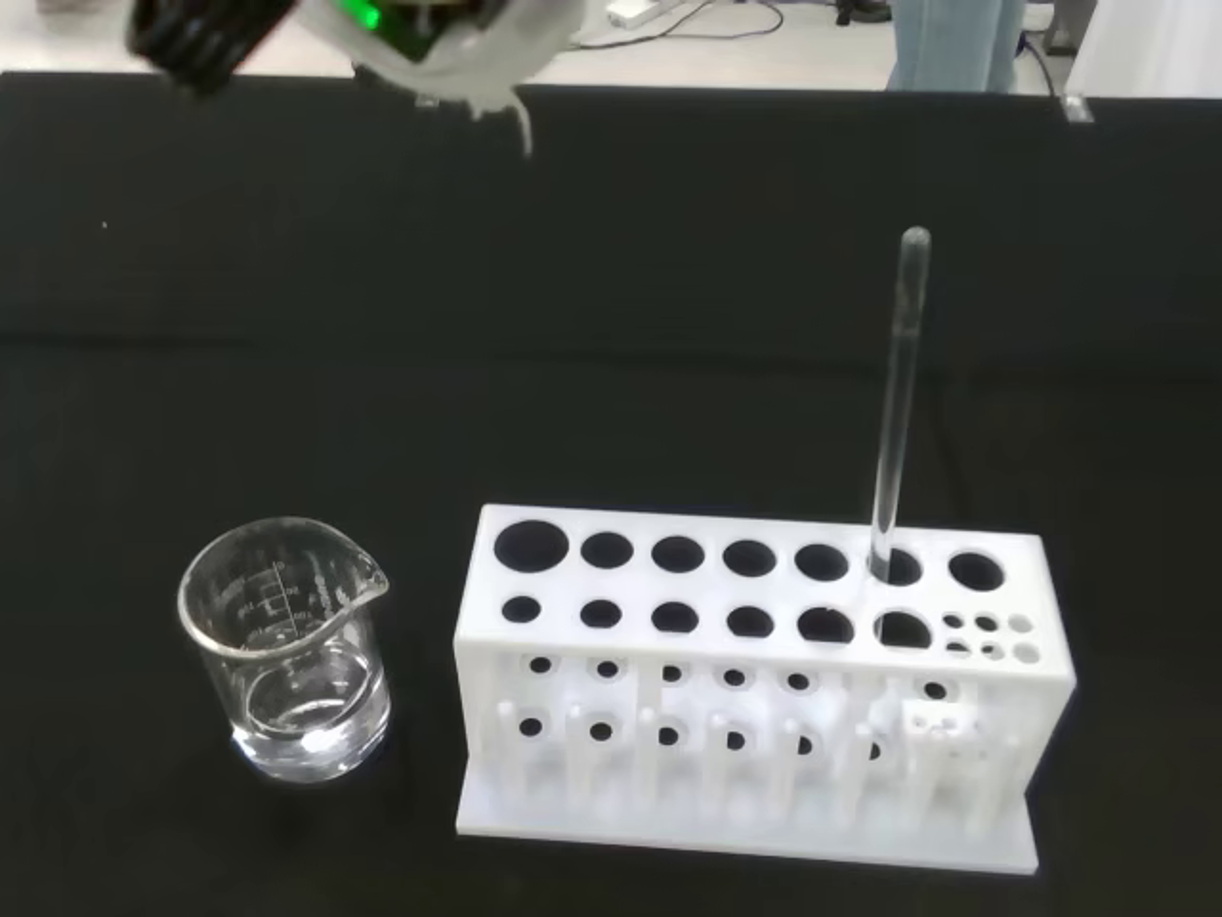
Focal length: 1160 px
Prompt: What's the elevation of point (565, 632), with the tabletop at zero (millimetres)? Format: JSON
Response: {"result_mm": 89}

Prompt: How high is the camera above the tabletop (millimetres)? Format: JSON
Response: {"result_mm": 441}

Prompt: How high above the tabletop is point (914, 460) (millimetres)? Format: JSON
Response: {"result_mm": 0}

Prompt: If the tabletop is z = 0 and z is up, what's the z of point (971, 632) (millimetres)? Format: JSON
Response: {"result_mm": 90}

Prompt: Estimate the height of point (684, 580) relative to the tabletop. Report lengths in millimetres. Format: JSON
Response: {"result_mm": 90}

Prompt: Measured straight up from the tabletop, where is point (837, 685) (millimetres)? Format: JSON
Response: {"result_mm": 73}

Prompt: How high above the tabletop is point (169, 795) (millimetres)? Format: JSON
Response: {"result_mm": 0}

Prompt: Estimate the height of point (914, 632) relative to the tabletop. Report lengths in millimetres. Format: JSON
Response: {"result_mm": 82}

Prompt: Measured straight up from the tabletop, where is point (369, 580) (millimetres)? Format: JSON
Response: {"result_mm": 90}

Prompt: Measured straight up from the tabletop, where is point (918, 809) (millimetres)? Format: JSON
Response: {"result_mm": 22}

